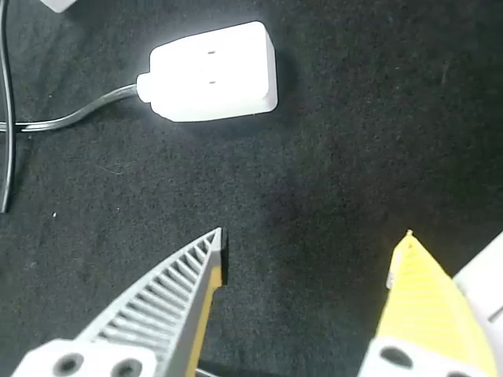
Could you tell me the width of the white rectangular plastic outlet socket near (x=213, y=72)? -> Around 2.9 centimetres across.
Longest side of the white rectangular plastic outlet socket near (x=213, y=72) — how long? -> I'd say 5.1 centimetres.
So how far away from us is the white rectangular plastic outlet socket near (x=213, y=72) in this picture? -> I'd say 11.7 centimetres.
